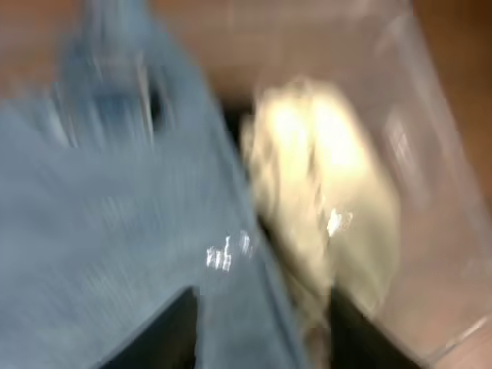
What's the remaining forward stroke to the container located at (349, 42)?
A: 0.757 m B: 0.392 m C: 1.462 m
B

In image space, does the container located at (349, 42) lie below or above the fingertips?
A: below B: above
B

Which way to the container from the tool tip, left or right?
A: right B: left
A

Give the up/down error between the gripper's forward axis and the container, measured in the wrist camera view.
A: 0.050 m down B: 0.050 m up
B

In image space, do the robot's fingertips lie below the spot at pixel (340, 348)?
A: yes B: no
B

